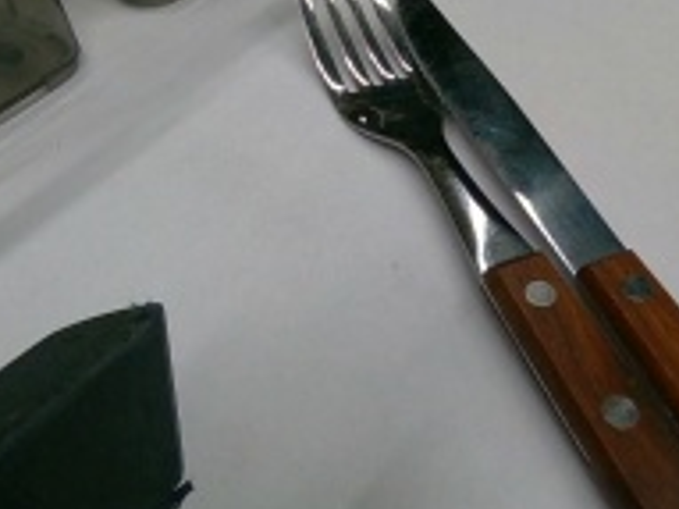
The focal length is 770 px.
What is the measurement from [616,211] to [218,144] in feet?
0.30

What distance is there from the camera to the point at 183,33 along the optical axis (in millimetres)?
210

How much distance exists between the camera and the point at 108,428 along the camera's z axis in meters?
0.08

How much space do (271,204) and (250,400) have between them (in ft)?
0.15

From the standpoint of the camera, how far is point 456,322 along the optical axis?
148mm

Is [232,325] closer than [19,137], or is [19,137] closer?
[232,325]

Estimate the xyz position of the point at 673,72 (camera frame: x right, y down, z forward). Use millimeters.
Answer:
(87, -48, 191)

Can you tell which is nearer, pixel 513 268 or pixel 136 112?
pixel 513 268

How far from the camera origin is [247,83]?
0.645 ft

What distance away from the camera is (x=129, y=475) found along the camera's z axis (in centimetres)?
7.9

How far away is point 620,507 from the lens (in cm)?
12.1

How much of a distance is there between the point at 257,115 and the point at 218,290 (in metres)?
0.05

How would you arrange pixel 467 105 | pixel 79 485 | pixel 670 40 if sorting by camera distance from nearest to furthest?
pixel 79 485
pixel 467 105
pixel 670 40

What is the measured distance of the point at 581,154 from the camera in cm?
17.3

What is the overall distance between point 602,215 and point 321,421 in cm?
7.5

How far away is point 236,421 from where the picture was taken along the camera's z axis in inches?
5.46

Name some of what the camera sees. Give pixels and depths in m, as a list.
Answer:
- wood-handled fork (442, 176): 0.165 m

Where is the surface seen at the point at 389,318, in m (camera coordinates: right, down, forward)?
(0.010, 0.012, 0.149)
